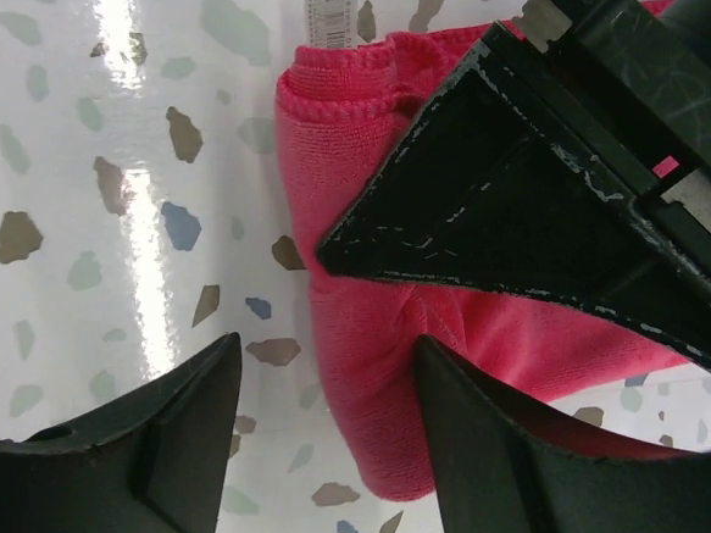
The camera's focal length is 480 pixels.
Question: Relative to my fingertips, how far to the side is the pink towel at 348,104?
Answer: right 6 mm

